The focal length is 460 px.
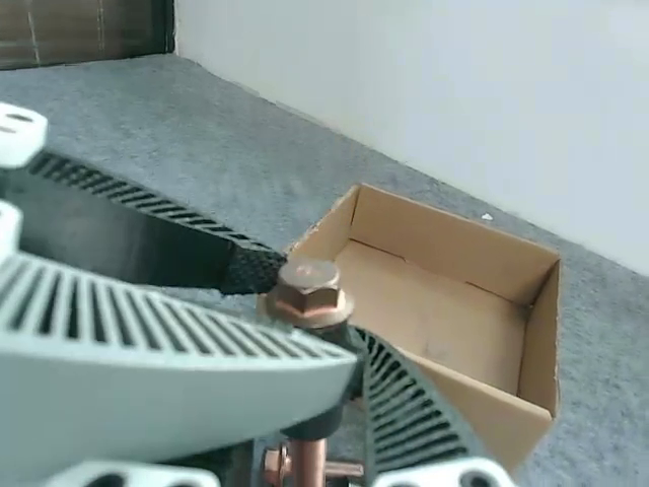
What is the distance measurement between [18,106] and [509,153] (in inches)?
20.24

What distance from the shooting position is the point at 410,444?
7.9 cm

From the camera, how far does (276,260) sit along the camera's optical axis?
10.9 centimetres

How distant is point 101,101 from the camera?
1.749 ft

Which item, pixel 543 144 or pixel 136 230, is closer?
pixel 136 230

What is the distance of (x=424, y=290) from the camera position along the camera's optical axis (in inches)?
13.40

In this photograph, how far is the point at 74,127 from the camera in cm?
46.9

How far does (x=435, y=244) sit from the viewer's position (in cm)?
34.8

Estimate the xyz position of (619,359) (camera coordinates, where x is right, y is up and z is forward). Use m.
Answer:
(0.194, -0.080, 0.315)

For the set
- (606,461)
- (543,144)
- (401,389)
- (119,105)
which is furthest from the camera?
(119,105)

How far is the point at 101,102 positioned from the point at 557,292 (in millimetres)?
516

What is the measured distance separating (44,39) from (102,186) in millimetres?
643

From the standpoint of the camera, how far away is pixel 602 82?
0.378m

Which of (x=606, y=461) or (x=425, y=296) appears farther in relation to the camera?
(x=425, y=296)

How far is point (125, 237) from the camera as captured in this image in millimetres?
97

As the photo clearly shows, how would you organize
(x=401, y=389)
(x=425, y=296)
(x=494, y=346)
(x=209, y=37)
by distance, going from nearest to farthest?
(x=401, y=389), (x=494, y=346), (x=425, y=296), (x=209, y=37)

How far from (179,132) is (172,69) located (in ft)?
0.759

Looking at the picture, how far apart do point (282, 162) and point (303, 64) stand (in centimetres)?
16.7

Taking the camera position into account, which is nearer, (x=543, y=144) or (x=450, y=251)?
(x=450, y=251)

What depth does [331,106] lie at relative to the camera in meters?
0.568

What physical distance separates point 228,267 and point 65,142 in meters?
0.423

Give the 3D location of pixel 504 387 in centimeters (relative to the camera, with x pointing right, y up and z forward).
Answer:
(10.1, -8.7, 27.8)

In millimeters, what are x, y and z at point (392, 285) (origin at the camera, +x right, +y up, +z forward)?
(42, -31, 340)
